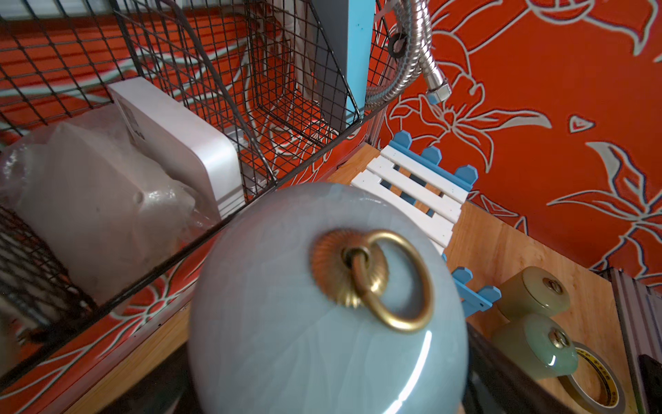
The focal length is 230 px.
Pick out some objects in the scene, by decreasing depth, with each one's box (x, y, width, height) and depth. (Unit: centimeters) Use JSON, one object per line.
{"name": "small green ceramic jar", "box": [496, 266, 74, 55], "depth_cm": 41.2}
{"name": "small green ceramic jar", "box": [492, 314, 86, 66], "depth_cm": 35.1}
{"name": "metal flexible hose", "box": [365, 0, 85, 109], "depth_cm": 19.2}
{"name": "light blue box", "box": [312, 0, 63, 132], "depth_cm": 18.5}
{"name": "white box", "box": [109, 77, 136, 142], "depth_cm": 13.3}
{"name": "clear plastic bag", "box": [0, 105, 214, 199], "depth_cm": 12.0}

